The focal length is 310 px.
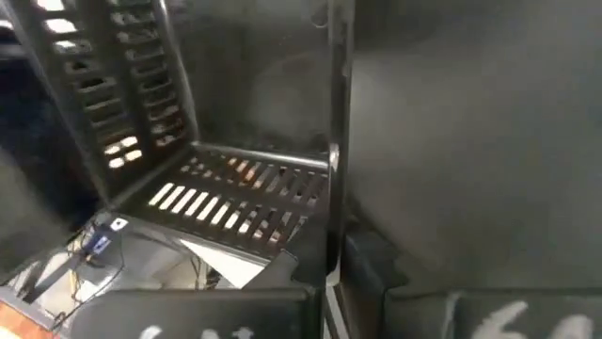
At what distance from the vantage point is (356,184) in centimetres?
23.4

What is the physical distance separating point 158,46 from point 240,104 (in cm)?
6.3

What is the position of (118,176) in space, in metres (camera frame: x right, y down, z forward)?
(-0.106, 0.002, 0.174)

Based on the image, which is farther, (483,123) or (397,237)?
(397,237)

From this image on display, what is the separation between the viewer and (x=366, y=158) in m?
0.219

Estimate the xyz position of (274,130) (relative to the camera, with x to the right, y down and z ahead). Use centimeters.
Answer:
(-2.2, -3.1, 22.4)

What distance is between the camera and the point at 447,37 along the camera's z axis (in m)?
0.162

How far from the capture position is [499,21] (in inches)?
5.96

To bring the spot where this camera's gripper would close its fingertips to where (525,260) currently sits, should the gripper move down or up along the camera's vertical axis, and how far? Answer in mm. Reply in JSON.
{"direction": "down", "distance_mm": 48}

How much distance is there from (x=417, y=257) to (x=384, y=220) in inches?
1.88

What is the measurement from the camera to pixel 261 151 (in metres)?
0.229

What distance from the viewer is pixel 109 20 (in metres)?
0.164

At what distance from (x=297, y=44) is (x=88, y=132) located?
12.6 cm

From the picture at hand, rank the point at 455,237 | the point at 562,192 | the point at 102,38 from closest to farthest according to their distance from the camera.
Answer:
the point at 102,38
the point at 562,192
the point at 455,237

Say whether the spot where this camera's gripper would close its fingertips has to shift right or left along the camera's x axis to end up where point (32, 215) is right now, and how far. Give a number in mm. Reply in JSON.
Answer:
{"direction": "left", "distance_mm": 105}

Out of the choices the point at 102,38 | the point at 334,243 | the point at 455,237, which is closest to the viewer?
the point at 334,243

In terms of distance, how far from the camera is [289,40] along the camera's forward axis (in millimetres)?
188

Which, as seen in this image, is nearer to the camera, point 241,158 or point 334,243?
point 334,243

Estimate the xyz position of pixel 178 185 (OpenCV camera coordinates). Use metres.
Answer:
(-0.080, 0.008, 0.193)

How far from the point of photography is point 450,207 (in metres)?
0.222

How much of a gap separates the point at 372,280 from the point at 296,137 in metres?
0.166

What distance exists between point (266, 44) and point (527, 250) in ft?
0.774

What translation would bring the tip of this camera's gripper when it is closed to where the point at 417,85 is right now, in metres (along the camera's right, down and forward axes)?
(0.057, -0.071, 0.071)

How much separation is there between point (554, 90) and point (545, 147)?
1.37 inches

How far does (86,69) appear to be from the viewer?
0.492 feet

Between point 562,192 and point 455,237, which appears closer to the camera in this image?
point 562,192

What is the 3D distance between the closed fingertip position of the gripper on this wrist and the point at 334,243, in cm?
1.9
